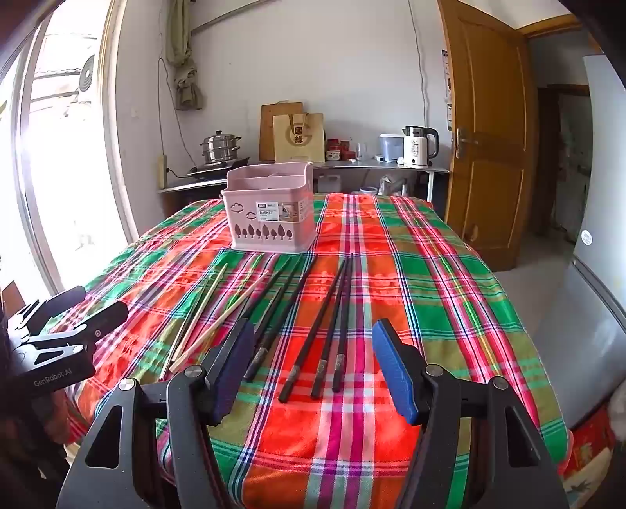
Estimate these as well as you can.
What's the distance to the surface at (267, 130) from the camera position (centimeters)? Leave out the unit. 152.4
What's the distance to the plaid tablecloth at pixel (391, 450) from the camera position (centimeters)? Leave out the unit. 12.7
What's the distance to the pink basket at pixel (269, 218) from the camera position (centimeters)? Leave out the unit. 38.1
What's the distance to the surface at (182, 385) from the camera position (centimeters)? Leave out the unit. 6.2
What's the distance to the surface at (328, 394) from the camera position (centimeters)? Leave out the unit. 17.9
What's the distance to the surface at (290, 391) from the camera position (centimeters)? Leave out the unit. 18.3
